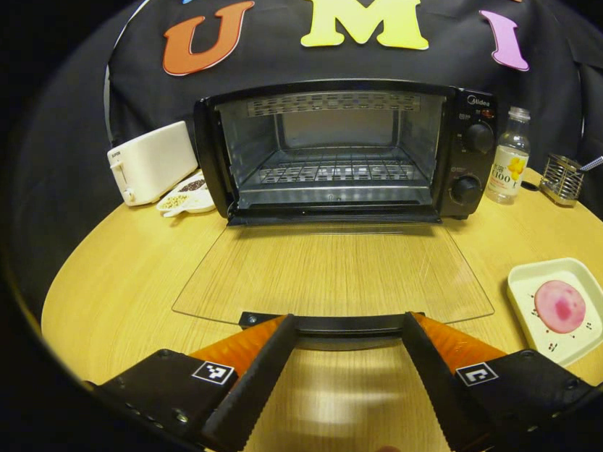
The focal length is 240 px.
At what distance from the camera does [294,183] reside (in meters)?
0.296

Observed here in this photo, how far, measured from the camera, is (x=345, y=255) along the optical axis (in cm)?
23.9

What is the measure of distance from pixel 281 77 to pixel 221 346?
622mm

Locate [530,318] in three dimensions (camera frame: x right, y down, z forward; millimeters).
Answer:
(193, 98, 110)

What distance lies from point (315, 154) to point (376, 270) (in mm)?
277

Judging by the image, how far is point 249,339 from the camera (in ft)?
0.374

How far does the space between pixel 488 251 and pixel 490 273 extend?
0.039m

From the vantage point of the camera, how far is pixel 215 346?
0.335ft

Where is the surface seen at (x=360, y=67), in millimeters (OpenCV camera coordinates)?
(119, -450, 436)

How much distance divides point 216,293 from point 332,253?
0.437 ft

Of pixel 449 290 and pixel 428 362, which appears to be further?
pixel 449 290

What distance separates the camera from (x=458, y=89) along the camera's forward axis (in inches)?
5.66

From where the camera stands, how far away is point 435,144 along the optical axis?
19.6 cm

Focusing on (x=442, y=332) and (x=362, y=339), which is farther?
(x=362, y=339)

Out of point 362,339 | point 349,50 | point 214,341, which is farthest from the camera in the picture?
point 349,50

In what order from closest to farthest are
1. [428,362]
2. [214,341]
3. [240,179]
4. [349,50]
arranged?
[428,362]
[214,341]
[240,179]
[349,50]

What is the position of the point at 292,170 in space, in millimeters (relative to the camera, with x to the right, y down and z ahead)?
(-15, -94, 340)

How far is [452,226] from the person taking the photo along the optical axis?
0.248 m

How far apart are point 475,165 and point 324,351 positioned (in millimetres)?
250

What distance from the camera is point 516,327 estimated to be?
0.113 metres

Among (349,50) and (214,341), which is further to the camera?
(349,50)

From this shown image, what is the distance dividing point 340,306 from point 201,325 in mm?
131

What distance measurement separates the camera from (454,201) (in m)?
0.219
